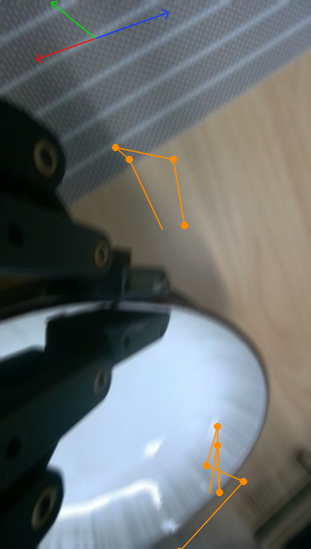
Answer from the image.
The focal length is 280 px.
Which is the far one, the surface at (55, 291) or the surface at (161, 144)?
the surface at (161, 144)
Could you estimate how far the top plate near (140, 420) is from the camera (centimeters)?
19.1cm
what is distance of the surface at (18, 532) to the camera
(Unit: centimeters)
5.1cm
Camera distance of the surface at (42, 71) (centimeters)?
11.2cm
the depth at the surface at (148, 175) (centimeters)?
14.3cm
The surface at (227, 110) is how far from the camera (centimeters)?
14.7cm
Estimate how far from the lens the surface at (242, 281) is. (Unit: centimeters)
19.1cm
